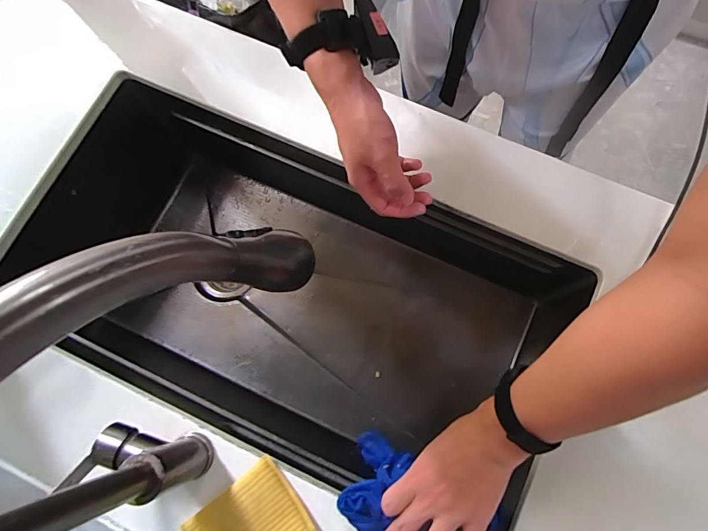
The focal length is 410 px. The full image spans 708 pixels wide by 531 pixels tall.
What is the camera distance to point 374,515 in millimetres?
422

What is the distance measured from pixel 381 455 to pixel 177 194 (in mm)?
574

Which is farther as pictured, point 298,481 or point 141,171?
point 141,171

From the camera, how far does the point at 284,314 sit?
718 millimetres

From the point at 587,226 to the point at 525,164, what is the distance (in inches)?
4.43

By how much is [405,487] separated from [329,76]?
1.333ft

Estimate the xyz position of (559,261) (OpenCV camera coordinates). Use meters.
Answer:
(0.271, -0.005, 0.509)

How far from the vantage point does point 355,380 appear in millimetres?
686

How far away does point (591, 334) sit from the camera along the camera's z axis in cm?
27.9

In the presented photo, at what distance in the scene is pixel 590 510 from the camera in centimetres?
40.1

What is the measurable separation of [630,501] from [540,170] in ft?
1.279

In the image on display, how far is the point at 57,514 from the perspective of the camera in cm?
29.3

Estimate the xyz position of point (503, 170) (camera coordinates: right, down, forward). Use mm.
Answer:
(199, -125, 521)

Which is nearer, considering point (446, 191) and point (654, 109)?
point (446, 191)

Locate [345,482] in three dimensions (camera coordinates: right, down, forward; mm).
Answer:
(-7, 257, 484)

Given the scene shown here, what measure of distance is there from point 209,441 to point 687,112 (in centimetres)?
159.8

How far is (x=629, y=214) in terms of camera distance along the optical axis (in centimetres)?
46.8

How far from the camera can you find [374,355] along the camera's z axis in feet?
2.317

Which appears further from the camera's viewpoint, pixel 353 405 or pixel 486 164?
pixel 353 405

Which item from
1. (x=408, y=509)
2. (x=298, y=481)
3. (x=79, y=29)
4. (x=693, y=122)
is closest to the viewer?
(x=408, y=509)

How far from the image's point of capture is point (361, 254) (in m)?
0.742

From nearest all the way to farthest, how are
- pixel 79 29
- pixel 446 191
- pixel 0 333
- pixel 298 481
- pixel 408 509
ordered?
pixel 0 333 < pixel 408 509 < pixel 298 481 < pixel 446 191 < pixel 79 29

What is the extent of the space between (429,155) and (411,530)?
43.5 cm
